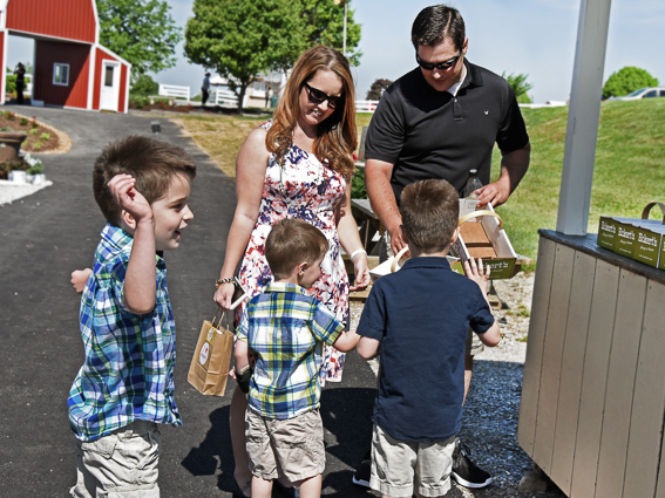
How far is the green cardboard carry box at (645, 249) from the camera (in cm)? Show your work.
Opposite edges: (649, 228), (644, 263)
Physical size ~ 13.8 cm
Size in pixels = sqrt((649 - 644)**2 + (263 - 228)**2) = 35 px
Focal length ~ 700 px
Distance = focal length * physical size / size in pixels = 700 * 13.8 / 35 = 276.0 cm
